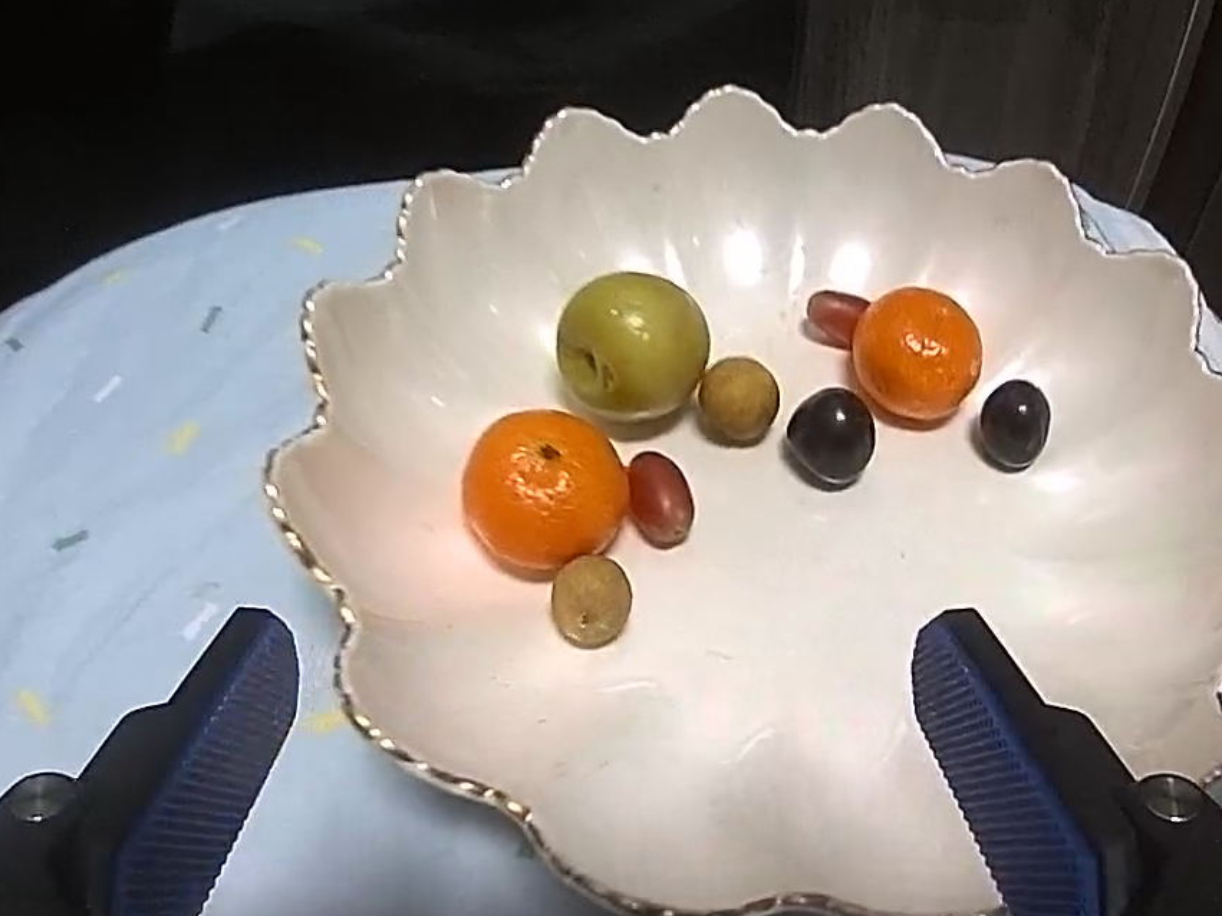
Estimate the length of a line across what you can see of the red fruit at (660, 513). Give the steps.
Physical size ≈ 2.7 cm
Edges: (659, 453), (662, 548)
Size in pixels = √((662 - 659)² + (548 - 453)²) = 95 px
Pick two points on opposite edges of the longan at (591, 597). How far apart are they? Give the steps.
Physical size ≈ 2.6 cm
Edges: (591, 554), (591, 649)
Size in pixels = 649 - 554 = 95 px
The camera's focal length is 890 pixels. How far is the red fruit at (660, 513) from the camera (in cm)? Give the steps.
Distance = focal length · physical size / size in pixels = 890 · 2.7 / 95 = 25.3 cm
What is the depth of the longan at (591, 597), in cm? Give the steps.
Distance = focal length · physical size / size in pixels = 890 · 2.6 / 95 = 24.4 cm
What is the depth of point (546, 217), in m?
0.306
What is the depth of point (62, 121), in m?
0.474
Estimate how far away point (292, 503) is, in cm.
19.5
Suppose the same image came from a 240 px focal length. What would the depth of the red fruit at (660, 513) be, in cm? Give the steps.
Distance = focal length · physical size / size in pixels = 240 · 2.7 / 95 = 6.8 cm
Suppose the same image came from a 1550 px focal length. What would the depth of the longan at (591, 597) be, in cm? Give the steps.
Distance = focal length · physical size / size in pixels = 1550 · 2.6 / 95 = 42.4 cm
